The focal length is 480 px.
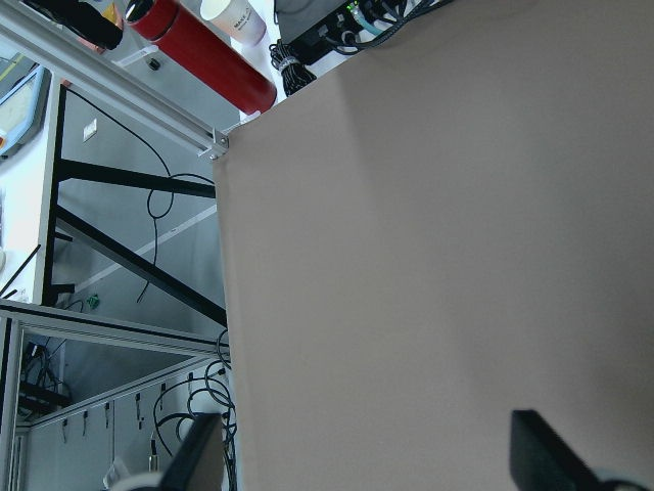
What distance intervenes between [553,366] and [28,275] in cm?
98.6

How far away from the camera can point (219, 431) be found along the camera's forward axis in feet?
0.43

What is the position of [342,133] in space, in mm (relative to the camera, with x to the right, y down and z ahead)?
(16, -118, 491)

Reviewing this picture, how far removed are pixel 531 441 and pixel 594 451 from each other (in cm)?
24.8

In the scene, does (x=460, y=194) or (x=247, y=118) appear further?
(x=247, y=118)

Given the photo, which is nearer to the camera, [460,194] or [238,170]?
[460,194]

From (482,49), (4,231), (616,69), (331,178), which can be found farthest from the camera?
(4,231)

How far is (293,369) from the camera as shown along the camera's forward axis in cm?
45.4

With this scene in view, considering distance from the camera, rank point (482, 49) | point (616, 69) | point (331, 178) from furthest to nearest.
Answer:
point (331, 178) > point (482, 49) > point (616, 69)

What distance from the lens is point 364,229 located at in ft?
1.48

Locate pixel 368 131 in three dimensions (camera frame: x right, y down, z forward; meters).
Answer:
(0.041, -0.116, 0.475)

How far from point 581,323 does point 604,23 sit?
9.46 inches

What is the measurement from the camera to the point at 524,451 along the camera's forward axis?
124 mm

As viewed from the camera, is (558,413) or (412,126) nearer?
(558,413)

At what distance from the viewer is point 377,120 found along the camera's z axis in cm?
47.2

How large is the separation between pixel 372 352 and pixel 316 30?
36.7 centimetres

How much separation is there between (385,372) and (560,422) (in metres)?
0.14

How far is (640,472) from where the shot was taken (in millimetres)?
298

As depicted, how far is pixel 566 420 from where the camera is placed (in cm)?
32.7

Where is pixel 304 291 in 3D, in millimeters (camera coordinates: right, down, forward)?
(-23, 43, 471)

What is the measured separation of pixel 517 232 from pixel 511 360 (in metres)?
0.10

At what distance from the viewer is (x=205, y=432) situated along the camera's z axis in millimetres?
123

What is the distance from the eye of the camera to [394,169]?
44.9 centimetres
